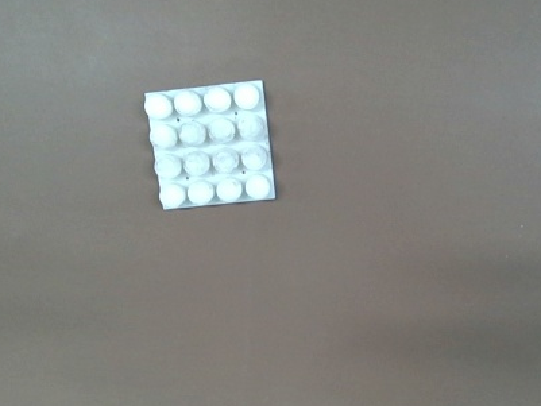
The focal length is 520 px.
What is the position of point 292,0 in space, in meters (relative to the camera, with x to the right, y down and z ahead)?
(0.023, -0.209, 0.560)

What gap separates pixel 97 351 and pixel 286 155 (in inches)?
12.99

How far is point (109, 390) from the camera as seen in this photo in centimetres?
63.8

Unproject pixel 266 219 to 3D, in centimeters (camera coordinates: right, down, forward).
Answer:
(-0.4, 1.9, 59.5)

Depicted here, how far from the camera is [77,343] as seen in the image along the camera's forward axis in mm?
632

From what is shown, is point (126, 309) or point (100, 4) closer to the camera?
point (100, 4)

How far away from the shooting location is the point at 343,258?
0.59 metres

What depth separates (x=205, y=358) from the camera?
0.62 m

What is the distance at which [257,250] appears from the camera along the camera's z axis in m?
0.60

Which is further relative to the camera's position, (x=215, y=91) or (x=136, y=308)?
(x=136, y=308)

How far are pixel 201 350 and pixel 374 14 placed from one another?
0.42 meters

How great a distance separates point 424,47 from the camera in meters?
0.56

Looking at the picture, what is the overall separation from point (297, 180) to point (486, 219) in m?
0.22

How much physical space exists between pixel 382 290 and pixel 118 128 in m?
0.35

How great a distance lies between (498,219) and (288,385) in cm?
31.4

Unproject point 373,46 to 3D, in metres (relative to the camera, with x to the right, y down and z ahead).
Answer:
(0.108, -0.163, 0.560)

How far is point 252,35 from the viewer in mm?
569

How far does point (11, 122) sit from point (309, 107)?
1.087 feet

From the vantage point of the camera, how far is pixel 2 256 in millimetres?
624

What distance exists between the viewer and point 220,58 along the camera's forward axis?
1.886 feet

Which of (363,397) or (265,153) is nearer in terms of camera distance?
(265,153)
